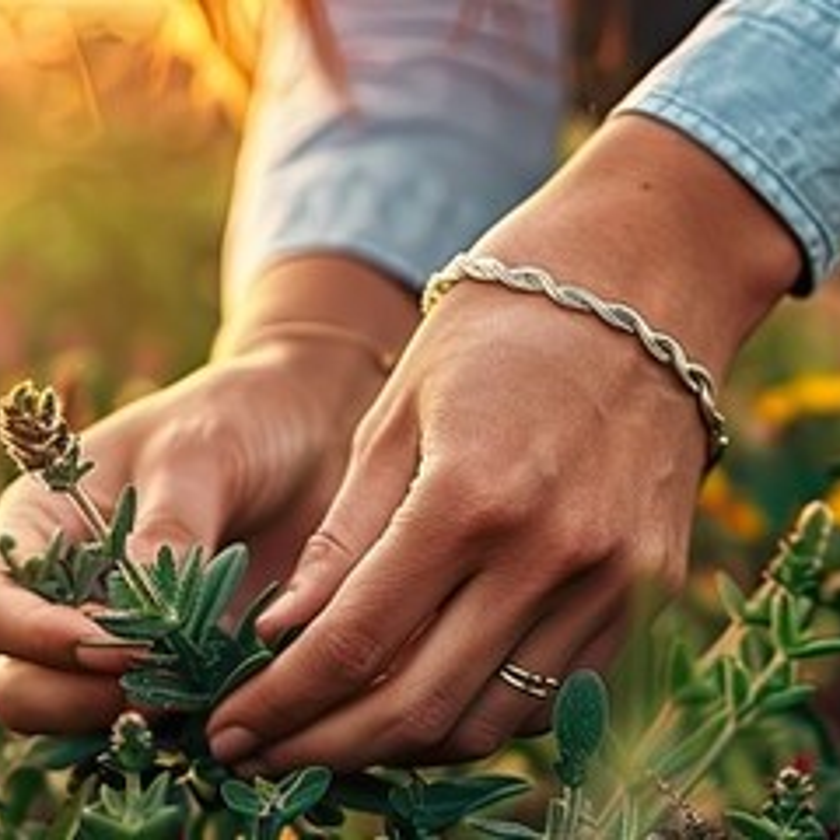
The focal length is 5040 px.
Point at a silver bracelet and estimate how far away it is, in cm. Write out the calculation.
Location: (607, 316)
Edge pixels: (453, 257), (726, 414)
Apparent size = √((726 - 453)² + (414 - 257)²) = 315 px
Physical size ≈ 6.3 cm
Distance = focal length · physical size / apparent size = 5040 · 6.3 / 315 = 100.8 cm
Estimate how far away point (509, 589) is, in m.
0.979
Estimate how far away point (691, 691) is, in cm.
103.5
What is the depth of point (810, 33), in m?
1.046
